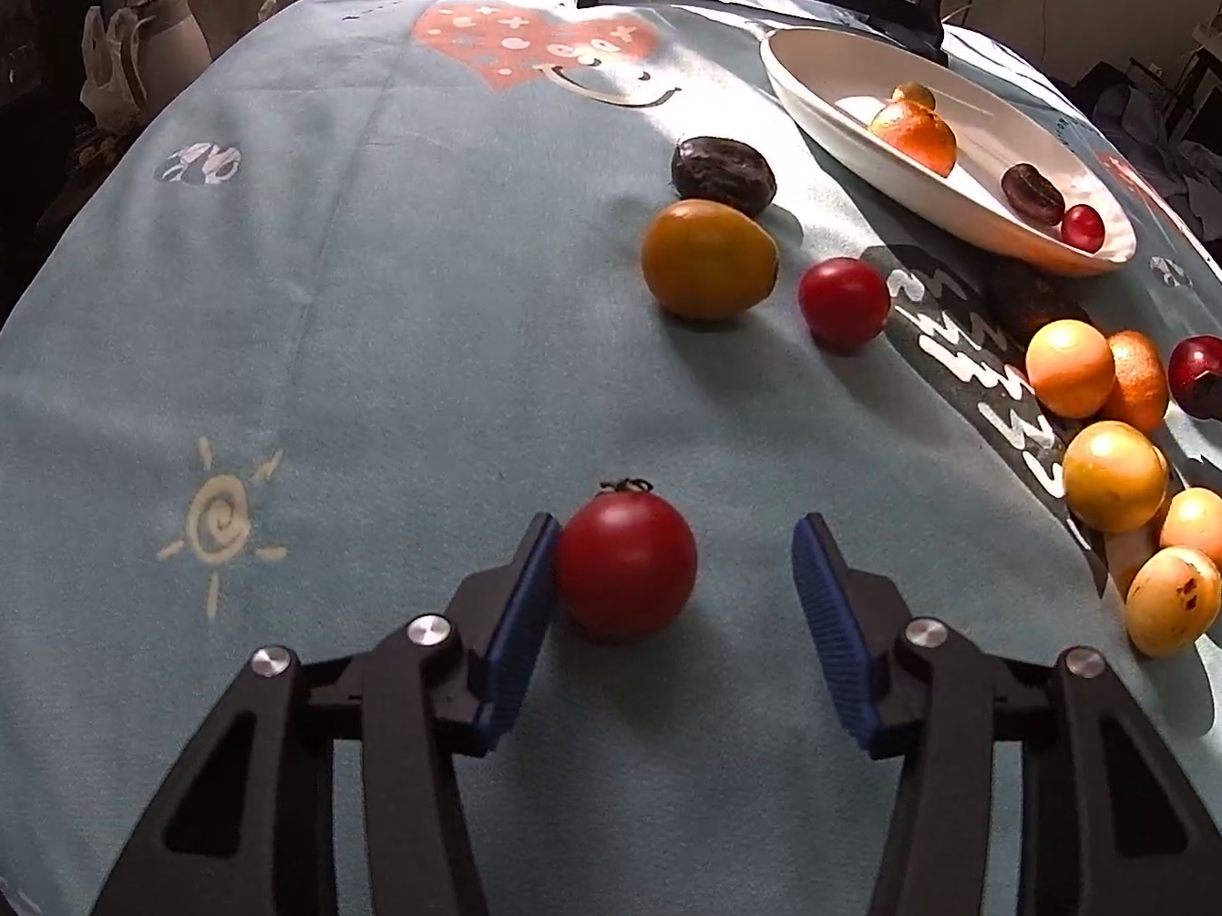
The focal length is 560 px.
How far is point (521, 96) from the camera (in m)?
0.241
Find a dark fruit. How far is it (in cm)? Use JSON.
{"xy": [709, 167], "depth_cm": 20.3}
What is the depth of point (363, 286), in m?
0.157
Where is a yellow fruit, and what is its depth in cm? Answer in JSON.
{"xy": [709, 262], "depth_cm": 16.0}
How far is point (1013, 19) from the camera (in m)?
0.957
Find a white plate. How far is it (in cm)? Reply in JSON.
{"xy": [830, 77], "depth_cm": 32.7}
